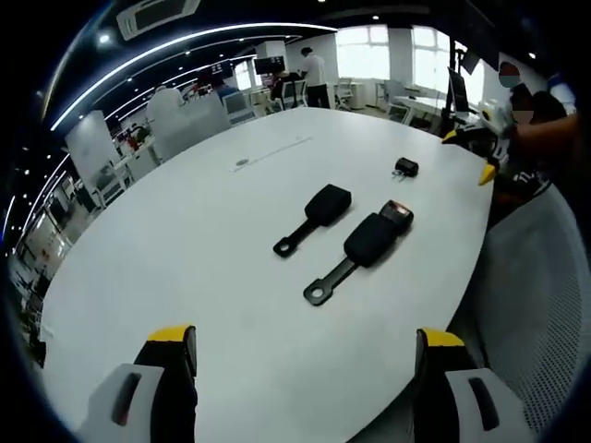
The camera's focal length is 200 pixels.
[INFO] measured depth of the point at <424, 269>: 9.2 inches
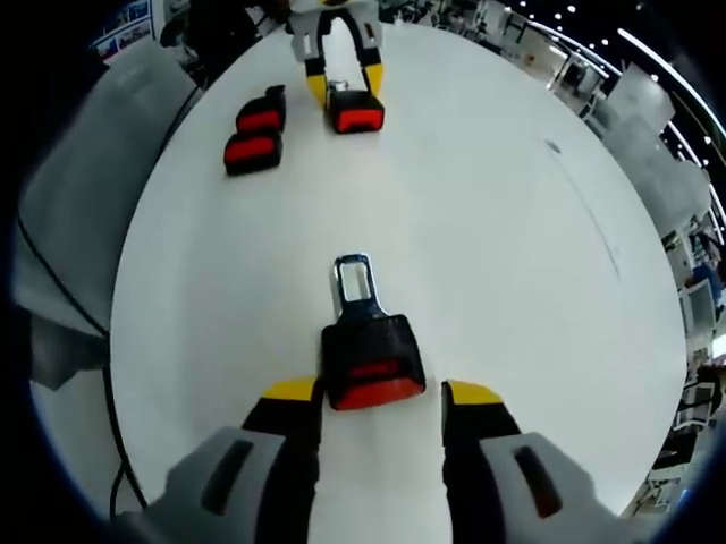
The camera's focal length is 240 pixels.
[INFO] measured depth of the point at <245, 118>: 6.6 inches
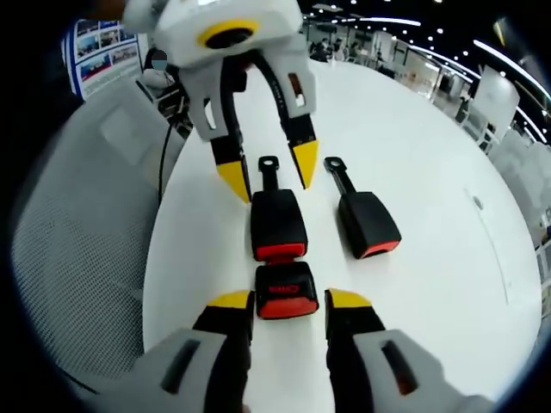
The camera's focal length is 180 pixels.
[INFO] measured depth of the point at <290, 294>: 5.0 inches
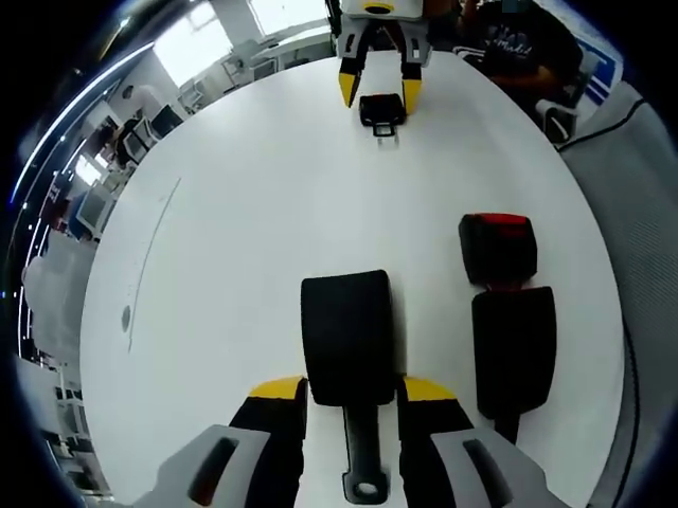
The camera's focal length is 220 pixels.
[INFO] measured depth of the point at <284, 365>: 5.7 inches
